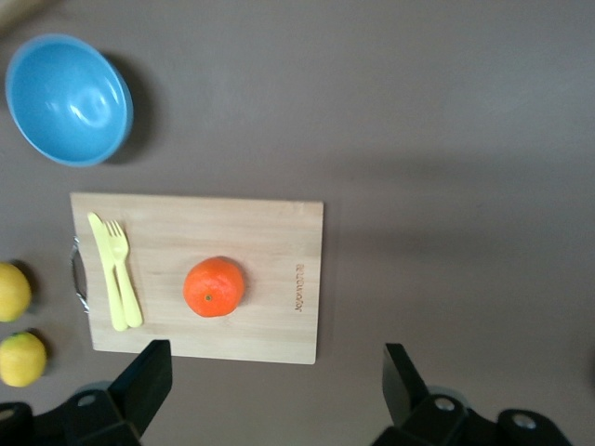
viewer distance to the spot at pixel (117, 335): 526 mm
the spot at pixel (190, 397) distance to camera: 563 mm
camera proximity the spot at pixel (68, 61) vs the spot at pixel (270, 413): the spot at pixel (68, 61)
